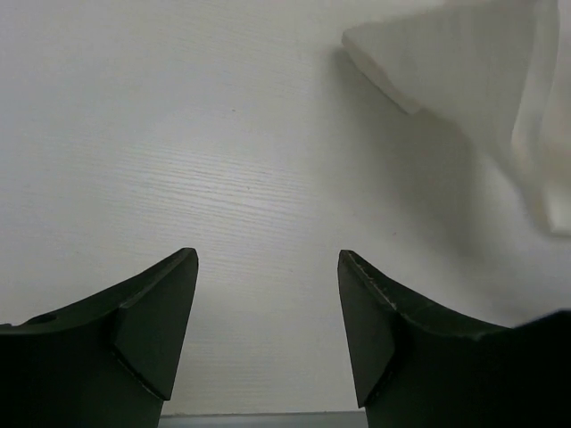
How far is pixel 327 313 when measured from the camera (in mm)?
353

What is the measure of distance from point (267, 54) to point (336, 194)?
17.1 cm

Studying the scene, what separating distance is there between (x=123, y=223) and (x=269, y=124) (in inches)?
6.92

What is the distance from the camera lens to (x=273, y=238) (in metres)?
0.350

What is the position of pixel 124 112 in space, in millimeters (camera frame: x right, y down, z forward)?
(-145, -98, 327)

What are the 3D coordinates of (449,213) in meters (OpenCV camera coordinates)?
(0.205, -0.005, 0.418)

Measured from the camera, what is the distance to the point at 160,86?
1.122 feet

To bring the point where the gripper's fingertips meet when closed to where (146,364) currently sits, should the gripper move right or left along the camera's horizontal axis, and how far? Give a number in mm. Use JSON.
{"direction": "left", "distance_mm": 31}

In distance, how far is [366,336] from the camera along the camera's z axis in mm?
103

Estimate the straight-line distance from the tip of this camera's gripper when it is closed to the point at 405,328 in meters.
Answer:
0.084

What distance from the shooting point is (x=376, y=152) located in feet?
1.321

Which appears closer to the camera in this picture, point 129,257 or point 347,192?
point 129,257

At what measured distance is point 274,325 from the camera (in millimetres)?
334

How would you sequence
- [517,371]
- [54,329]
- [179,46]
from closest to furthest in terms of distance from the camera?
[517,371] → [54,329] → [179,46]

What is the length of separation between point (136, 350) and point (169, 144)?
0.274 m

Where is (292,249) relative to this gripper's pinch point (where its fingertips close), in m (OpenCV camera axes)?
(0.019, 0.015, 0.204)

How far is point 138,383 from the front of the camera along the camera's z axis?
9.3 centimetres

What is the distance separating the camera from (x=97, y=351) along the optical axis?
0.235ft

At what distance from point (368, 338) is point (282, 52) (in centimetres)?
36.2

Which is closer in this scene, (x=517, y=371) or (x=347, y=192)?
(x=517, y=371)

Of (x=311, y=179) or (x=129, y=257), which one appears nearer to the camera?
(x=129, y=257)

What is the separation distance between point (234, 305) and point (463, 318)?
0.271 m

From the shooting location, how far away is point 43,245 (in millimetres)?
289

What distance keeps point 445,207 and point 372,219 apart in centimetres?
10.4

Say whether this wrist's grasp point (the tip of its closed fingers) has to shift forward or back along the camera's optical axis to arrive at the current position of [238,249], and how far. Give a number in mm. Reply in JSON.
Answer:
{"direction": "forward", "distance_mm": 188}

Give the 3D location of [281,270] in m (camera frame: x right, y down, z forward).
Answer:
(0.003, 0.052, 0.346)

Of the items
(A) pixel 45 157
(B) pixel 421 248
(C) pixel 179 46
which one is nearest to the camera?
(A) pixel 45 157
